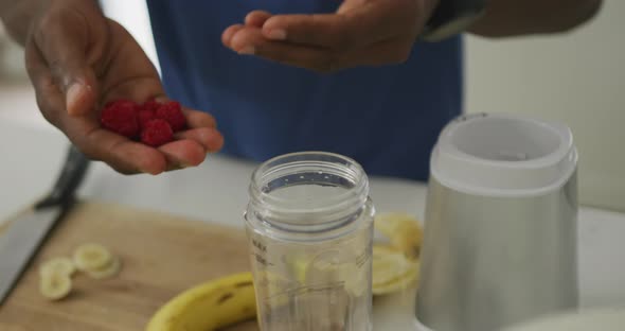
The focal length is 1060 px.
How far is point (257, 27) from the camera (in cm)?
65.7
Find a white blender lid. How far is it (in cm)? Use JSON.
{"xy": [503, 155], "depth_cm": 64.6}
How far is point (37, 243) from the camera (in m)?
0.778
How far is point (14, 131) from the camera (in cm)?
98.8
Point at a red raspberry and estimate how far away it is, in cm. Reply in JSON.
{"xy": [121, 118], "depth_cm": 69.0}
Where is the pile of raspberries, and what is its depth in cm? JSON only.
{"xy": [144, 120], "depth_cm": 69.7}
